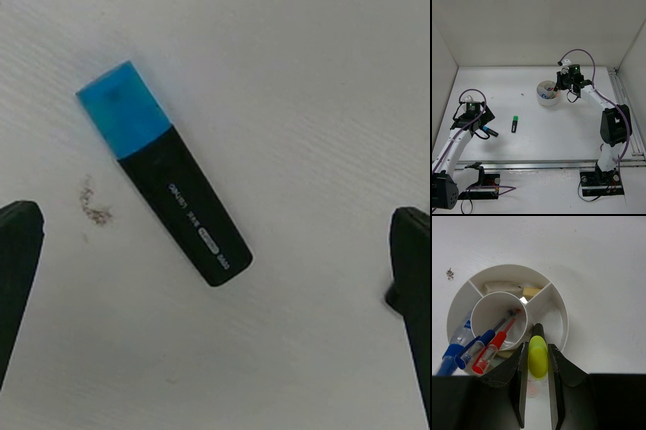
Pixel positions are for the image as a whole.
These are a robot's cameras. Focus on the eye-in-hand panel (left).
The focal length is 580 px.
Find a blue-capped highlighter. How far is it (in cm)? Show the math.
Position in the image: (163, 172)
Opposite edges: (102, 76), (232, 278)
Size in the image = sqrt((232 - 102)**2 + (278 - 76)**2) = 240 px
Actual size ~ 10.5 cm
Depth = focal length * actual size / size in the image = 580 * 10.5 / 240 = 25.4 cm
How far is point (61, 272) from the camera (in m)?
0.25
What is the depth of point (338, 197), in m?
0.27
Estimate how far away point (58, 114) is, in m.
0.24
